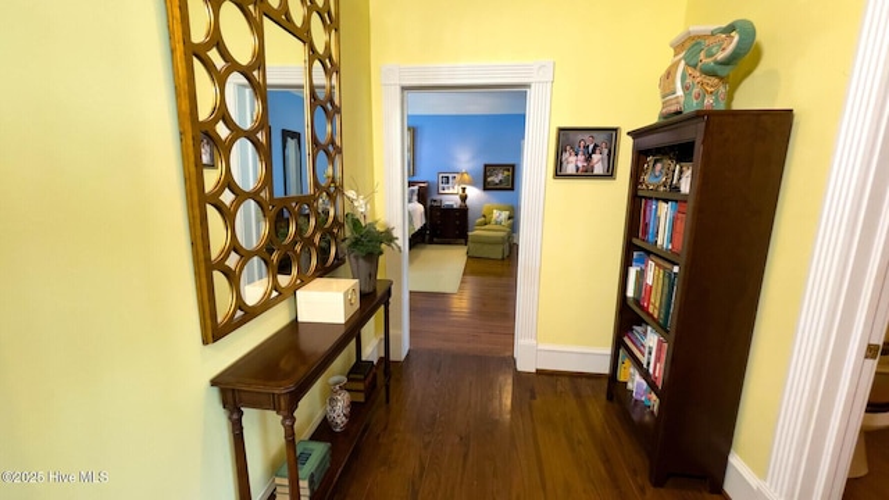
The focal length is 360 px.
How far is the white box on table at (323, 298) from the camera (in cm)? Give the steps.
Endpoints: (295, 300), (359, 300)
Actual size ≈ 28.7 cm
Size in pixels = 359 - 295 = 64 px
Distance from the camera = focal length · actual size / size in pixels = 360 · 28.7 / 64 = 161.4 cm
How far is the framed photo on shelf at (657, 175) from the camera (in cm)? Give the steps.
Endpoints: (640, 172), (674, 172)
Actual size ≈ 18.1 cm
Size in pixels = 674 - 640 = 34 px
Distance from the camera = focal length · actual size / size in pixels = 360 · 18.1 / 34 = 191.6 cm
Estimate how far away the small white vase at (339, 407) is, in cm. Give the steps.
Endpoints: (341, 374), (335, 432)
Actual size ≈ 29.6 cm
Size in pixels = √((341 - 335)² + (432 - 374)²) = 58 px
Distance from the camera = focal length · actual size / size in pixels = 360 · 29.6 / 58 = 183.7 cm
